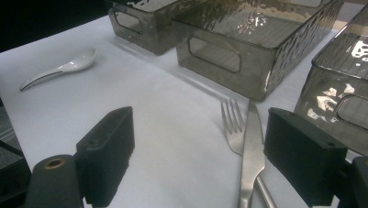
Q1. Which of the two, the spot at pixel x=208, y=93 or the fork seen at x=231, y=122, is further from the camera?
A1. Probably the spot at pixel x=208, y=93.

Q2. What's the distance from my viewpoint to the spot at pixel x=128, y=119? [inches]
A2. I'd estimate 3.5 inches.

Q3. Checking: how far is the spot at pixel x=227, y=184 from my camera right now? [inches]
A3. Its depth is about 7.3 inches.

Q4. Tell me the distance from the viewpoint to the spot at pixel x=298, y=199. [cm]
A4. The spot at pixel x=298, y=199 sits about 17.0 centimetres away.

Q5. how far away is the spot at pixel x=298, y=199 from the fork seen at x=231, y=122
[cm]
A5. It comes to 9.8 centimetres.

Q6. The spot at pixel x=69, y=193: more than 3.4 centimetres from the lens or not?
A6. Yes.

